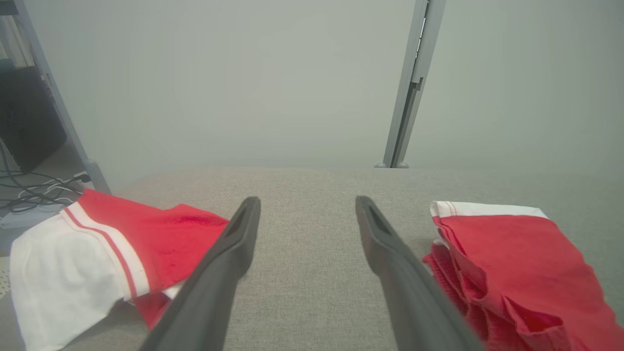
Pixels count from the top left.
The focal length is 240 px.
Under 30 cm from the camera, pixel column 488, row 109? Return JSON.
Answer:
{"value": false}
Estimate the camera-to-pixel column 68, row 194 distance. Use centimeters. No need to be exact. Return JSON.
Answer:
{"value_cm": 100}
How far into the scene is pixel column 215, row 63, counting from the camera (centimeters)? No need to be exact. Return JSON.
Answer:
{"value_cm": 62}
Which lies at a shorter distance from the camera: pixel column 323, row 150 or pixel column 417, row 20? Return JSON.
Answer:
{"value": "pixel column 417, row 20"}
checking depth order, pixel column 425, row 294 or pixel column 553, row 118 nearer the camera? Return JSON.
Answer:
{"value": "pixel column 425, row 294"}
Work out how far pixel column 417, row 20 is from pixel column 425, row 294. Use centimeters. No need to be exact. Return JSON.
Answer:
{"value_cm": 72}
